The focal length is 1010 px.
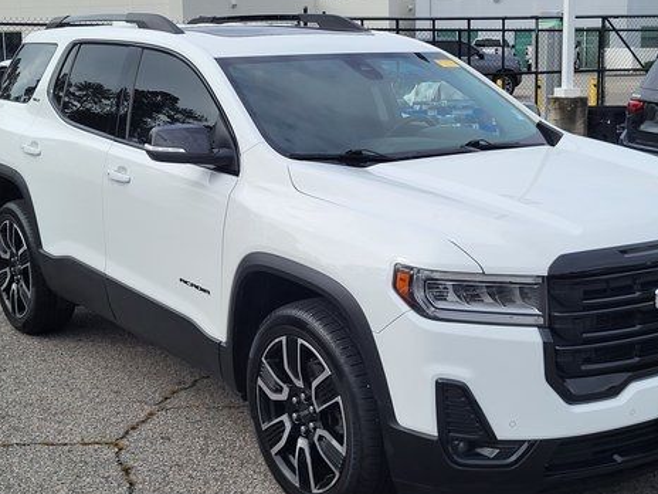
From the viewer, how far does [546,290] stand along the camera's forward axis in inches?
126

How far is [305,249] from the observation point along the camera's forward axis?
3677 millimetres

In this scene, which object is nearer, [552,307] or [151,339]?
[552,307]

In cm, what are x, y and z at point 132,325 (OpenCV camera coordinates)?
(-95, 38, 496)

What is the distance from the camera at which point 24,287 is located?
613 centimetres

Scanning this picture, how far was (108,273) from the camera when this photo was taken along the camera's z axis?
5057 mm

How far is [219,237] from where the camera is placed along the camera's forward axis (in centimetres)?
417

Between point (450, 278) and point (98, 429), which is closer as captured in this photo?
point (450, 278)

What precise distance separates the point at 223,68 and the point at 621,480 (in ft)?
7.96

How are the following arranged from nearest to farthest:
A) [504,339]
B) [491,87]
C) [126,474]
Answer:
[504,339] < [126,474] < [491,87]

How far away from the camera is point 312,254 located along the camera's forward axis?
363cm

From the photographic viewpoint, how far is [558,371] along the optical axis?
3205 millimetres

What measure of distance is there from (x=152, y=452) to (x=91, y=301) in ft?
3.74

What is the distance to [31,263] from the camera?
19.4ft

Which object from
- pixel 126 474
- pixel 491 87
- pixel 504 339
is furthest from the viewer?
pixel 491 87

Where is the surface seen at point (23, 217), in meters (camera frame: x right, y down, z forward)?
(-1.76, -0.17, 5.92)

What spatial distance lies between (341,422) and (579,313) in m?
0.96

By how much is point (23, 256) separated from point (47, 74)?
108cm

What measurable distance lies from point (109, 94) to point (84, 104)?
0.28 m

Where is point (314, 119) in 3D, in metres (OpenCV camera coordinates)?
(-0.06, -0.55, 4.38)

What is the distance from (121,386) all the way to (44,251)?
3.08 feet

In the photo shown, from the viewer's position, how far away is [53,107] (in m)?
5.76

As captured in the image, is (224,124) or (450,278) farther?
(224,124)
